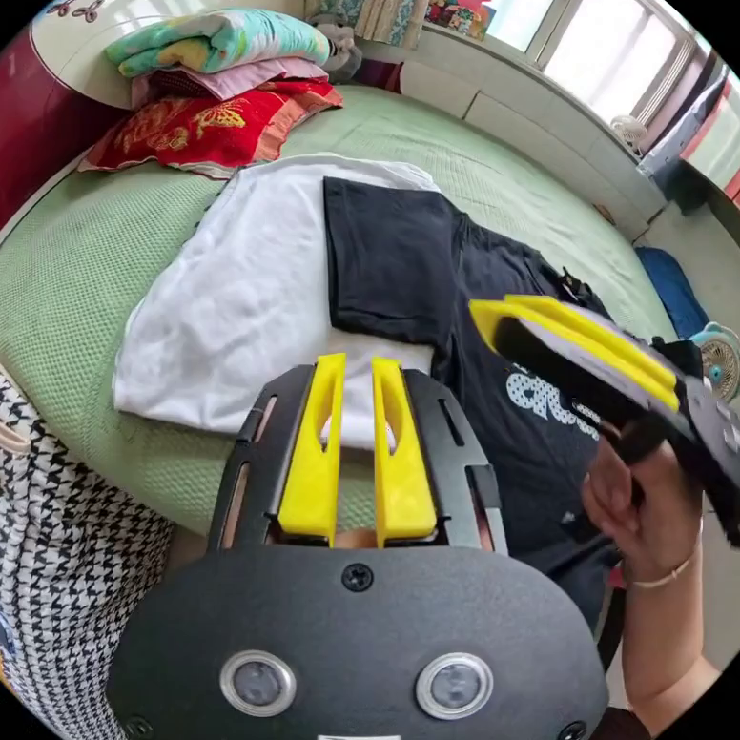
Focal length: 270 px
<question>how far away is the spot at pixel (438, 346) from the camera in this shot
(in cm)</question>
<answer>around 24.2 cm</answer>
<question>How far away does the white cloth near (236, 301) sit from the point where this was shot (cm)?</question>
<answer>around 19.1 cm</answer>
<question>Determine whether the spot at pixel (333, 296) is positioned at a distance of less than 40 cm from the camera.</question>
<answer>yes</answer>
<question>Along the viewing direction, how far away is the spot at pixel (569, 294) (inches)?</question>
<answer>around 15.2 in</answer>
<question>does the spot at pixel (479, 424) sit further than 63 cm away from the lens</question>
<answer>no</answer>
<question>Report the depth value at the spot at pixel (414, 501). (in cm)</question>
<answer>around 6.7 cm</answer>
